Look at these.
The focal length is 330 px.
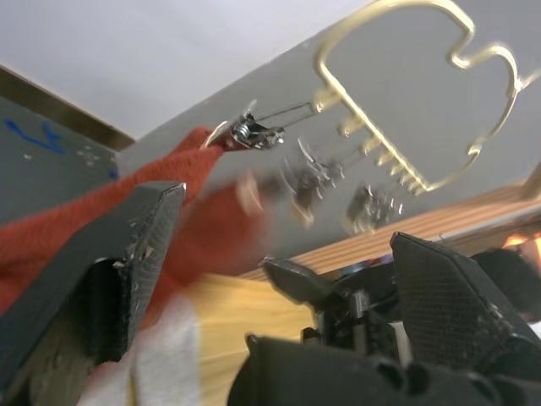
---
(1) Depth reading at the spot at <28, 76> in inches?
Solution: 31.9 inches
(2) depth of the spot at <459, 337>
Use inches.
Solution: 2.8 inches
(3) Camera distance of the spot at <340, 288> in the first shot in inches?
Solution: 7.8 inches
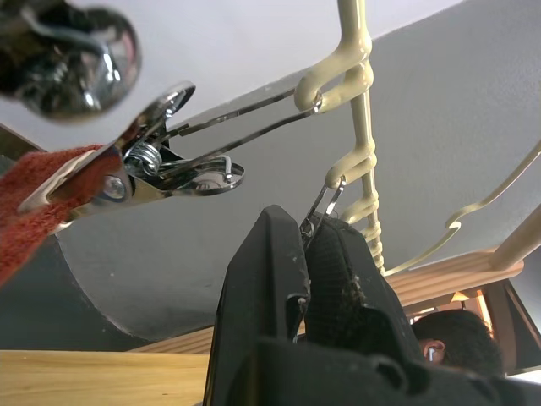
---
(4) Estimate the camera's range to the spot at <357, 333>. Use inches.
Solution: 2.5 inches
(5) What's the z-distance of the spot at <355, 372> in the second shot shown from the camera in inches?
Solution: 1.8 inches
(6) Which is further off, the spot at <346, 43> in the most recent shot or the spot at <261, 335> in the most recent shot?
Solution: the spot at <346, 43> in the most recent shot
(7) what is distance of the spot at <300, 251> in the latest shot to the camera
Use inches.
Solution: 2.9 inches
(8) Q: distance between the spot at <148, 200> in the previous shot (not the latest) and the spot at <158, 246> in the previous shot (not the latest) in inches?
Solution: 0.4 inches
